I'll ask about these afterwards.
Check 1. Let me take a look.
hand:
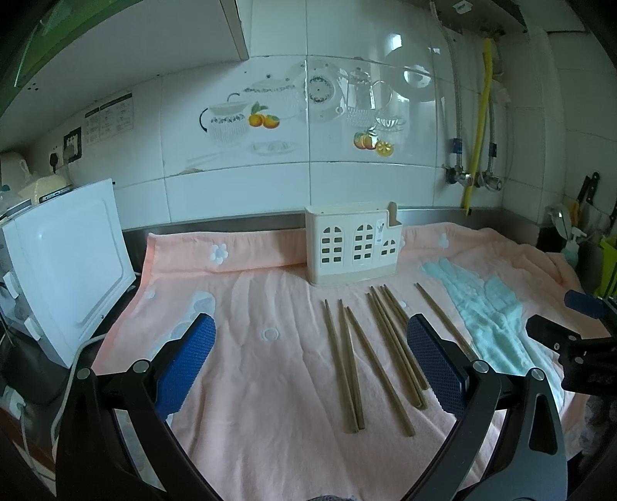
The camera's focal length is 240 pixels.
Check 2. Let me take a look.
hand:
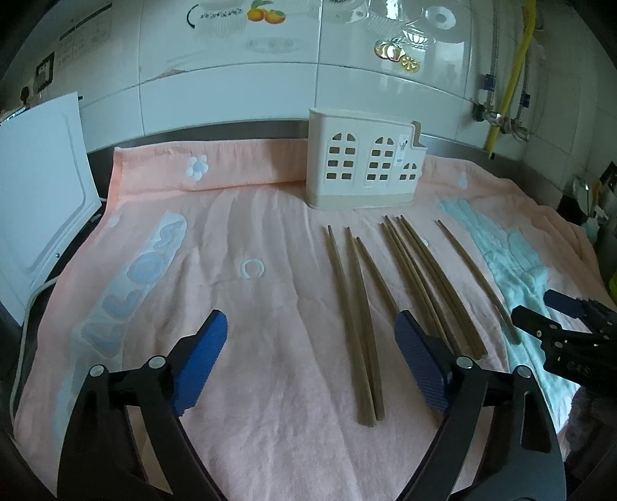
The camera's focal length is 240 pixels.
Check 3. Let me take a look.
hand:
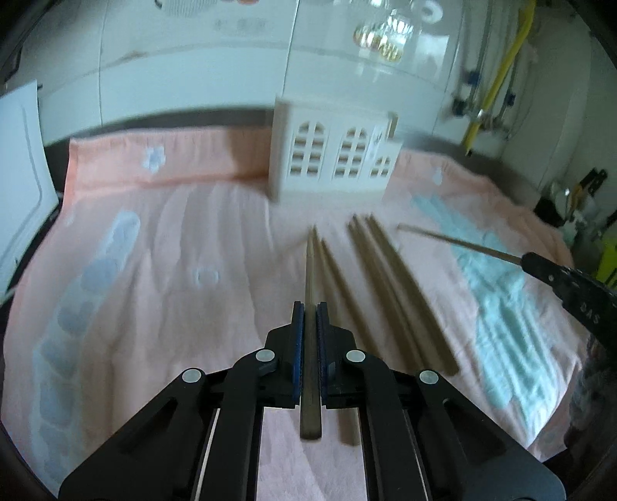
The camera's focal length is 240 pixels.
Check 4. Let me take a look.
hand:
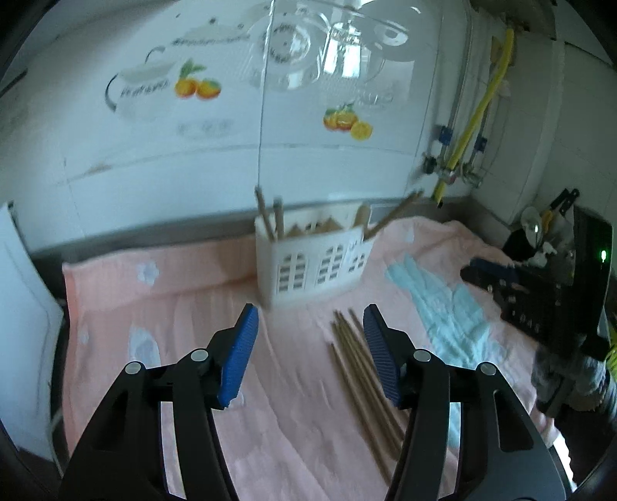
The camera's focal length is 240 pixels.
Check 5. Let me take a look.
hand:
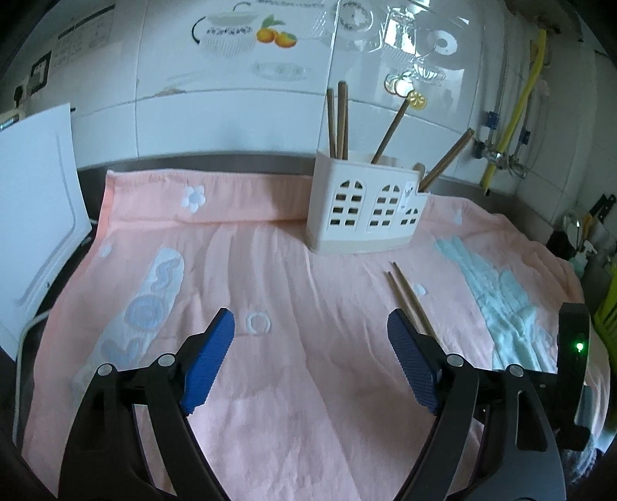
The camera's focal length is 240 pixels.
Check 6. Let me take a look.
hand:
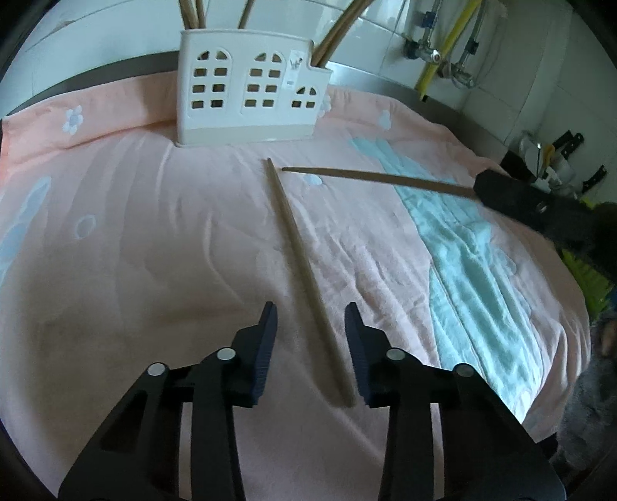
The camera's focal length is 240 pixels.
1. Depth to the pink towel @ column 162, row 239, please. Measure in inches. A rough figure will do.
Depth: 6 in.
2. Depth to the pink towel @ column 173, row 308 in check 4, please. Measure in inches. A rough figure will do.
13 in or so.
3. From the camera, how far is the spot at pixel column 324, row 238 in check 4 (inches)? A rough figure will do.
The depth is 12 in.
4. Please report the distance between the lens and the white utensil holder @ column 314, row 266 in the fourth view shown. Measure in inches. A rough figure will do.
Approximately 13 in.
